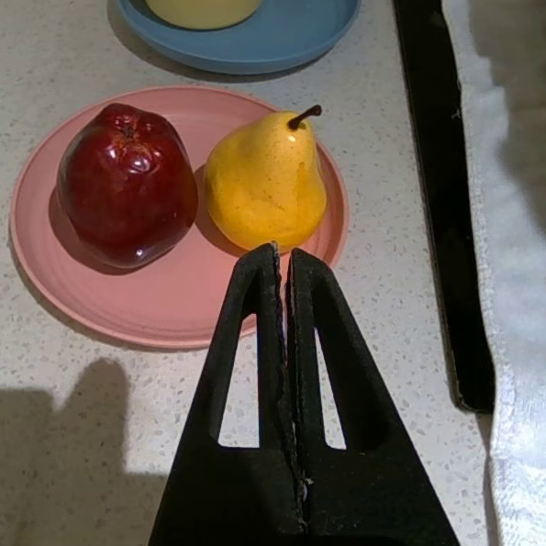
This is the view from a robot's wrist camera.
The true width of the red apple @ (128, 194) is 74 mm.
